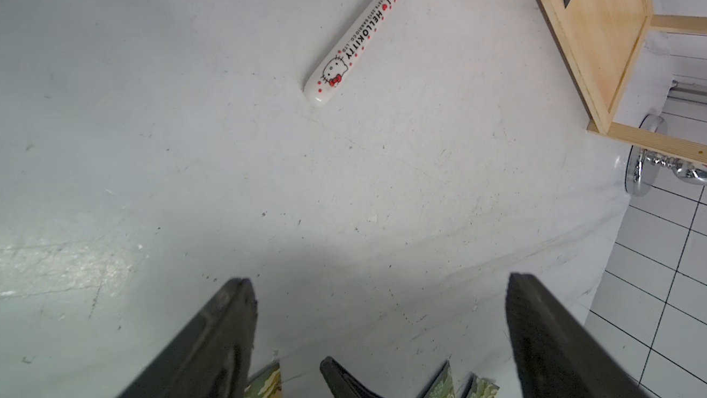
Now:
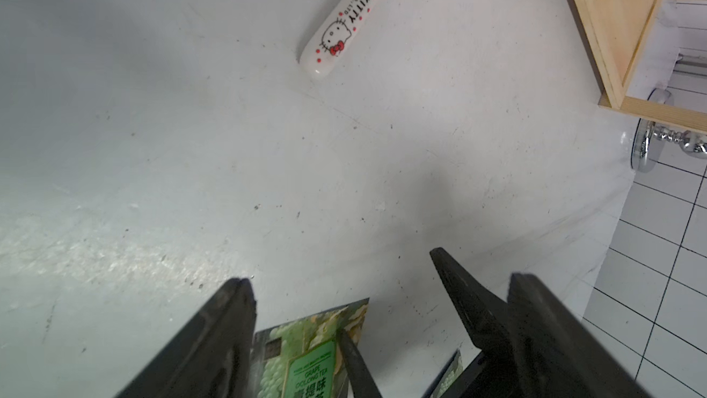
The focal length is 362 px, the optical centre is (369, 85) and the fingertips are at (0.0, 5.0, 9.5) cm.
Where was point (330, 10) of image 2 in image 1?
[330, 48]
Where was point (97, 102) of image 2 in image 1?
[142, 123]
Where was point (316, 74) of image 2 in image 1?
[318, 102]
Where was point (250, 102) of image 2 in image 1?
[261, 124]
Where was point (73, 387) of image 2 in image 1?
[109, 358]
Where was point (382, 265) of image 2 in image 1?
[374, 273]
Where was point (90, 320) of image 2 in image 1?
[126, 303]
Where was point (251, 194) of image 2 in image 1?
[260, 202]
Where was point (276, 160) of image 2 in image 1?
[281, 174]
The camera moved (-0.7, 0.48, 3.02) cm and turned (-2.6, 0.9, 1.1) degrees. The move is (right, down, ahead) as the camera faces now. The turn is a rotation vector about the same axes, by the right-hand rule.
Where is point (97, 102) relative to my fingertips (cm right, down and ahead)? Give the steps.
Match in image 1: (142, 123)
Lens distortion: small
Corrected for the turn = (142, 123) rotated by (2.6, -0.9, -1.1) degrees = (136, 111)
Disparity in x = 136 - 97 = 39 px
Pixels from centre = 136 - 369 = -233 px
Depth = (focal length × move right - pixels from centre × move ahead) / disparity = (362 × (-0.7) - (-233) × 3.02) / 39 = (-253.4 - (-703.66)) / 39 = 450.26 / 39 = 11.5 cm
Right of the camera = (x - centre x) × depth / focal length = (97 - 369) × 11.5 / 362 = -8.6 cm
Down from the camera = (y - centre y) × depth / focal length = (102 - 85) × 11.5 / 362 = 0.5 cm
From the fingertips = (right, down, depth) - fingertips = (-8.6, 0.5, 11.5) - (0.0, 5.0, 9.5) = (-8.6, -4.5, 2.0) cm
Would the fingertips close on that exact spot? no
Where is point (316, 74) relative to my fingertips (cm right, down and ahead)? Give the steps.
Match in image 1: (318, 102)
Lens distortion: small, but non-square pixels can throw off triangulation
Depth by eye ≈ 16.7 cm
Right of the camera = (x - centre x) × depth / focal length = (316 - 369) × 16.7 / 362 = -2.4 cm
Down from the camera = (y - centre y) × depth / focal length = (74 - 85) × 16.7 / 362 = -0.5 cm
From the fingertips = (right, down, depth) - fingertips = (-2.4, -0.5, 16.7) - (0.0, 5.0, 9.5) = (-2.4, -5.5, 7.2) cm
Would the fingertips close on that exact spot? no
